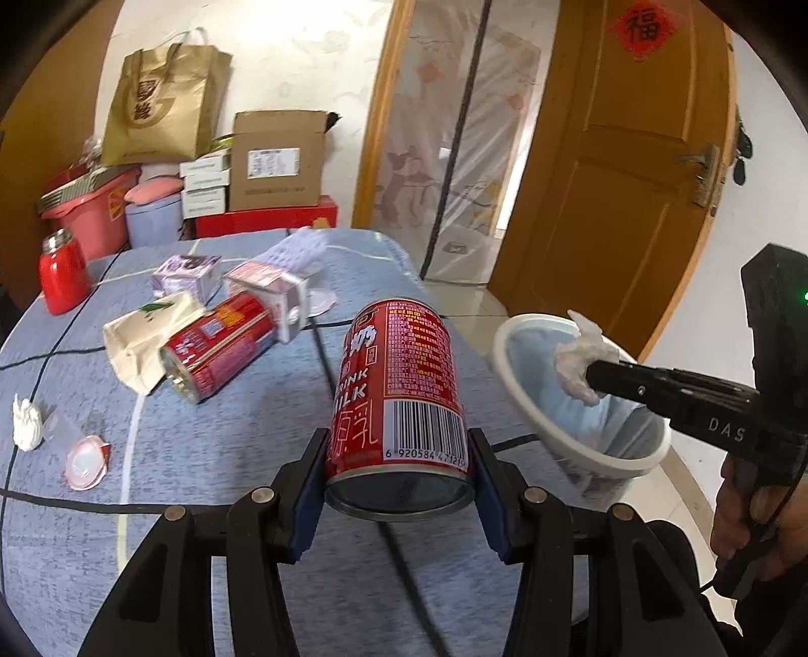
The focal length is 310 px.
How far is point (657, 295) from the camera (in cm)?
58.5
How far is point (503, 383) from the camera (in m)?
0.266
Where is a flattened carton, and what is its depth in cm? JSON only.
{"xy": [273, 298], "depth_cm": 22.8}
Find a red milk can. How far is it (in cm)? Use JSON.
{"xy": [402, 400], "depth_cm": 9.4}
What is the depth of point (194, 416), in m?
0.178
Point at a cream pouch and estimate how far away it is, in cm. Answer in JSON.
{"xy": [142, 339], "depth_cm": 18.7}
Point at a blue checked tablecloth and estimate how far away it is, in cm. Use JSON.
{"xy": [202, 455], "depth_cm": 15.8}
